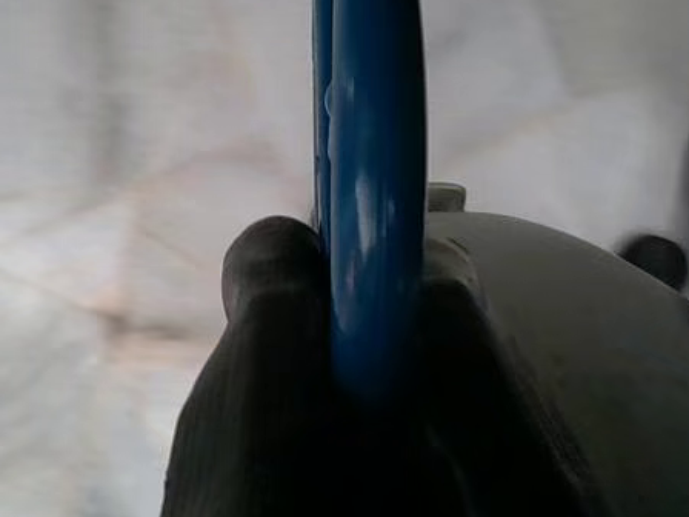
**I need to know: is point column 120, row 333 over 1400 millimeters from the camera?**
no

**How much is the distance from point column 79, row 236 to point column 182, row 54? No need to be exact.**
203 millimeters

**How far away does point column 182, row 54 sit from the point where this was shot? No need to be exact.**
574 millimeters

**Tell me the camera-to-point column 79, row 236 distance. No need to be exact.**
600 millimeters

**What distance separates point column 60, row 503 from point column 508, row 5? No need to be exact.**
673 millimeters

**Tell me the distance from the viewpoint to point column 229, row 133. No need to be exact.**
587 millimeters

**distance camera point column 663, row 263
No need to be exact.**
618 millimeters

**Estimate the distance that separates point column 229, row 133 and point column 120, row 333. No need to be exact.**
227 millimeters

